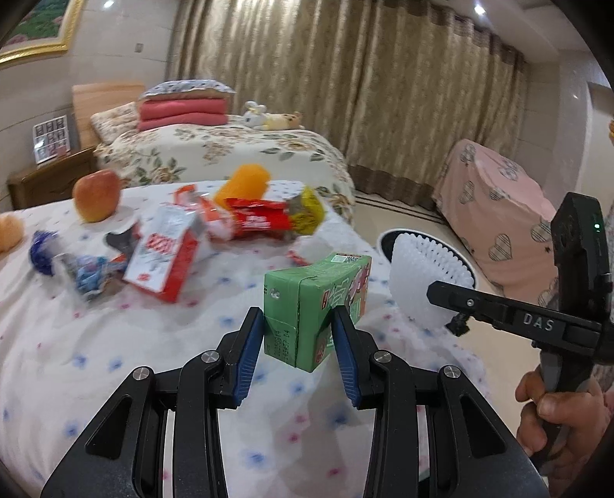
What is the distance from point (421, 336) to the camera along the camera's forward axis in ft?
0.658

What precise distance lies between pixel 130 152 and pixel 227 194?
1.122 meters

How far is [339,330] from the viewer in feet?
0.326

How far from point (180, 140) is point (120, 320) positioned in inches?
42.19

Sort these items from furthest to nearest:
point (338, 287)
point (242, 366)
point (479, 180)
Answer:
point (479, 180), point (338, 287), point (242, 366)

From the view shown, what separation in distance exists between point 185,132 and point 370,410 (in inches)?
50.12

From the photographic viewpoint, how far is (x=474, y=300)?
0.125 metres

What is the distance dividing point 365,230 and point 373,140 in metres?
0.957

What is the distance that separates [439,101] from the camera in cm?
158.5

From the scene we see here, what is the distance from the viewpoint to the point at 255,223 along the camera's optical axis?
0.258 metres

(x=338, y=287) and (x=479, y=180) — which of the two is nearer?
(x=338, y=287)

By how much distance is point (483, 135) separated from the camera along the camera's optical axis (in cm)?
164.5

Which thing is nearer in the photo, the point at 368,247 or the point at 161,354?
the point at 161,354

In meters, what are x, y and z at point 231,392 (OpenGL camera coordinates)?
(-0.023, -0.045, -0.063)

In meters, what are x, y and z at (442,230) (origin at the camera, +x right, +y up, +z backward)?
(1.153, 0.156, -1.791)

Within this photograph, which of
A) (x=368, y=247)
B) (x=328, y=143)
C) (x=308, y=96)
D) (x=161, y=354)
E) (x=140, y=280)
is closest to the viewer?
(x=161, y=354)

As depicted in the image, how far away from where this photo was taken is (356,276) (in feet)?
0.443

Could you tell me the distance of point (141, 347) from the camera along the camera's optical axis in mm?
140

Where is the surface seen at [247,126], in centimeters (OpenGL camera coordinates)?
(-33.8, 71.7, -123.5)

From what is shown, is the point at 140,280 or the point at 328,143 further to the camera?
the point at 328,143

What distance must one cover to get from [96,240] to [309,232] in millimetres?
294

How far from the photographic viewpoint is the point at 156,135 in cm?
94.5

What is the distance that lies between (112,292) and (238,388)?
0.198 m
